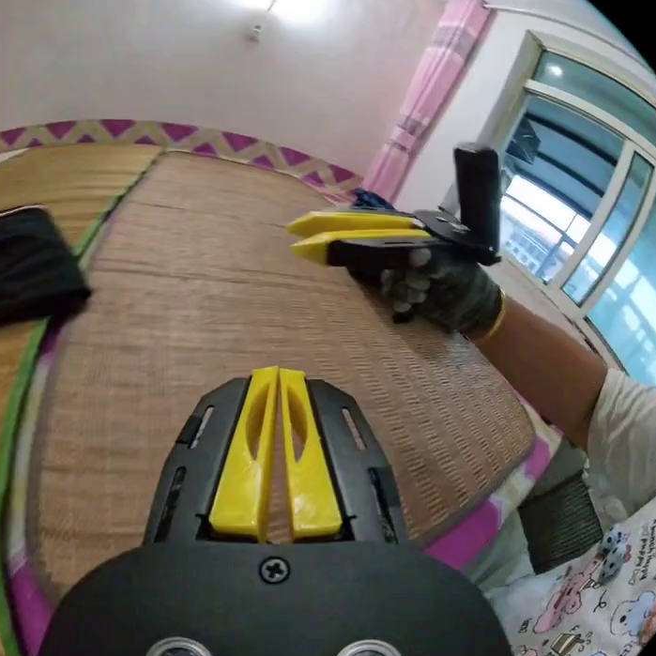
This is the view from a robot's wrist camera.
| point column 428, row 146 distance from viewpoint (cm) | 176.2 |
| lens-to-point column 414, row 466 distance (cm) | 31.9 |
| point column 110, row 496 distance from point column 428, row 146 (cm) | 245.5 |
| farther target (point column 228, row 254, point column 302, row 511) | point column 228, row 254 |
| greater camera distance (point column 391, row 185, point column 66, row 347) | point column 391, row 185 |
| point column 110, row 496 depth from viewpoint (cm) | 14.3 |
